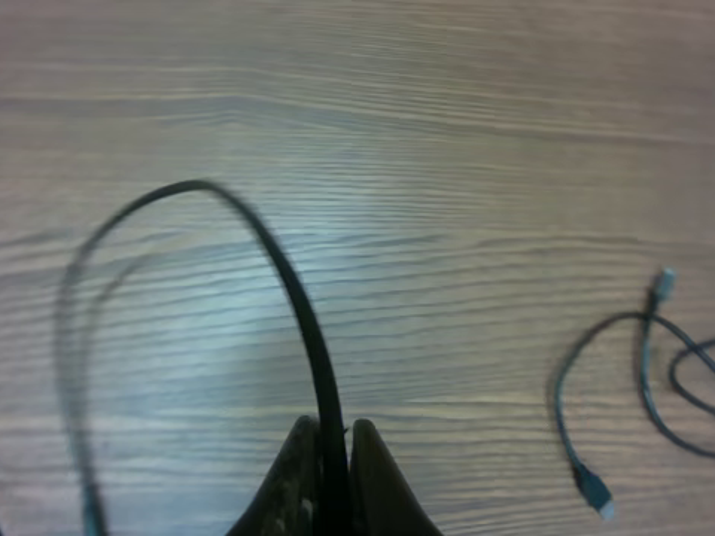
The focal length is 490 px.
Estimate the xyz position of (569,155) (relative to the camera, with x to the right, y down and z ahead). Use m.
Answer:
(0.171, -0.091, 0.392)

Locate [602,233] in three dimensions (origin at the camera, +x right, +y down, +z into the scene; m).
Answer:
(0.196, -0.028, 0.388)

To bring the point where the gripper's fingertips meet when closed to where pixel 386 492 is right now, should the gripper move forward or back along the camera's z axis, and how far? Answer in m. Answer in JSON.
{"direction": "back", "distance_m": 0.030}

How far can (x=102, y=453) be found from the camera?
0.306m

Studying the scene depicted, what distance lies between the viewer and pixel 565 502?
35.5 centimetres

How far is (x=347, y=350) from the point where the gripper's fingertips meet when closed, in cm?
24.8

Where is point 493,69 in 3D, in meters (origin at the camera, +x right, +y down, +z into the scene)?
(0.110, -0.161, 0.390)

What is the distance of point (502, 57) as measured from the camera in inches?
15.48

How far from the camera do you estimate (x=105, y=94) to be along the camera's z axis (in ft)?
1.100

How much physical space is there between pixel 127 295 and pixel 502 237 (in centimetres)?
27.4

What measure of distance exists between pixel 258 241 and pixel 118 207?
0.321 ft

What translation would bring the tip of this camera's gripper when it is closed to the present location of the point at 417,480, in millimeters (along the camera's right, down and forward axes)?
(44, 114, 244)

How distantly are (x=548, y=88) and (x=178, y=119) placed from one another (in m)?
0.294

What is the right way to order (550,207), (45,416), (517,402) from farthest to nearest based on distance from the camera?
(550,207) > (517,402) > (45,416)

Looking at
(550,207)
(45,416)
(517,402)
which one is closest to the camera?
(45,416)

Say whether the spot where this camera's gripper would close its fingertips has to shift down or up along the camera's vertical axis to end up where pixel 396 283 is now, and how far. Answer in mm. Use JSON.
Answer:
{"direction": "up", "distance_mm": 23}

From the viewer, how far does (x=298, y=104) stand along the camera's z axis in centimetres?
35.9

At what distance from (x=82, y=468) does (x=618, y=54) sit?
0.517m

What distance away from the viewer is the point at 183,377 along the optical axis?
32.1 centimetres

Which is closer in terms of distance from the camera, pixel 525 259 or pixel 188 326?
pixel 188 326

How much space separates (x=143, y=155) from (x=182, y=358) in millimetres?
144

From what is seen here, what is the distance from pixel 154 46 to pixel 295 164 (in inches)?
5.27

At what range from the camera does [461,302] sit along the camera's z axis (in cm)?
36.0

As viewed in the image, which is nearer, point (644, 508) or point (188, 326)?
point (188, 326)

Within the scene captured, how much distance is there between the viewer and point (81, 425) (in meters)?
0.306

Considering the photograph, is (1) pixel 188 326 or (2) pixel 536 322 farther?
(2) pixel 536 322

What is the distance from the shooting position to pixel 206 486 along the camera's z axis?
31.5 centimetres
